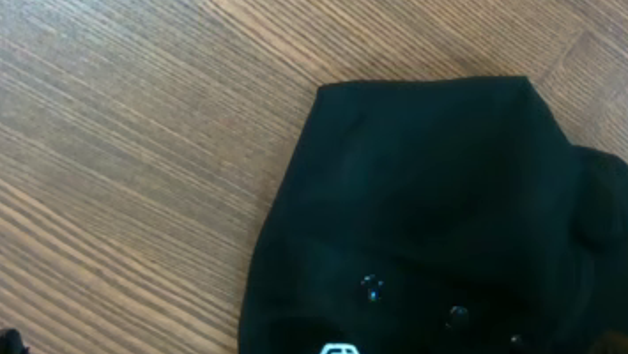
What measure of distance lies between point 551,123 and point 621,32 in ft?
0.20

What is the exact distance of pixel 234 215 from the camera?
289 mm

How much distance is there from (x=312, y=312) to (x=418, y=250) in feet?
0.20

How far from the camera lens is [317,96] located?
10.73 inches

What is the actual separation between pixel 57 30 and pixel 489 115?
0.20 m

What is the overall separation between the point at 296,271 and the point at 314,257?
0.038ft

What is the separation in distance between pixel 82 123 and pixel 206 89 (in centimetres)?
6.0

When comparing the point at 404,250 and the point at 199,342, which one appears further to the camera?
the point at 199,342

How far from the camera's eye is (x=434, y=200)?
0.923 feet

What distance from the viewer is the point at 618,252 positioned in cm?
29.6

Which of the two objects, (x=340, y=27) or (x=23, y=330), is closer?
(x=340, y=27)

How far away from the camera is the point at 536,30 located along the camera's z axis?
27.7cm

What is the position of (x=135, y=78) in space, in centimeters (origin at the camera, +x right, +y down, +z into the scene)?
(-8.3, -4.5, 26.3)

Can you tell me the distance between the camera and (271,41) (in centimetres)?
26.5

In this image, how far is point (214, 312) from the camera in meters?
0.30

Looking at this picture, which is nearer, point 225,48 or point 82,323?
point 225,48

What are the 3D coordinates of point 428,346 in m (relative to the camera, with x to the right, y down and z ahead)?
(0.058, 0.086, 0.295)

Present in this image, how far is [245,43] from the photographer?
26.4cm

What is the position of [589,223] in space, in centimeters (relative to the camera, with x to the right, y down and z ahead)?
(13.8, 2.3, 28.8)

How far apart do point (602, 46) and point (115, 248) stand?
26.3 cm

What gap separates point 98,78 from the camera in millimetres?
261
